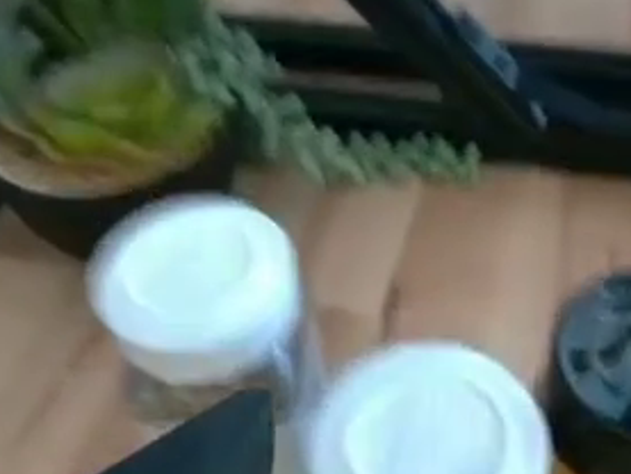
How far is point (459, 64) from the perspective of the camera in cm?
30.5

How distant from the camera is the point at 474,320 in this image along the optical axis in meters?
0.279

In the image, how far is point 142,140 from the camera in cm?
26.9

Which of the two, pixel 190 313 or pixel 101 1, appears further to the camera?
pixel 101 1

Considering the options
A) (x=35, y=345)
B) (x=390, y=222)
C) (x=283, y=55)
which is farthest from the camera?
(x=283, y=55)

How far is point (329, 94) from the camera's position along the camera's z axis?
0.350 meters

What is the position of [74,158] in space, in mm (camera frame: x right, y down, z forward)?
(-82, -26, 265)

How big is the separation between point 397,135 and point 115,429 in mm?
173

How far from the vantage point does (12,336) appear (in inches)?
11.93

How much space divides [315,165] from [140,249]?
164mm

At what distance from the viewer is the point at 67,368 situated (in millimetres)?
289

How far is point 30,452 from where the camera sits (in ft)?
0.871

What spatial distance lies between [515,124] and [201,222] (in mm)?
186

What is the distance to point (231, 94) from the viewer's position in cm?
29.2

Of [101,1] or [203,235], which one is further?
[101,1]

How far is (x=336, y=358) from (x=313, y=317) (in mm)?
22

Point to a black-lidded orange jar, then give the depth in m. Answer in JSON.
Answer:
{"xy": [625, 347], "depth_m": 0.143}

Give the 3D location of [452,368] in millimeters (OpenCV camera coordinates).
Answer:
(28, 26, 146)
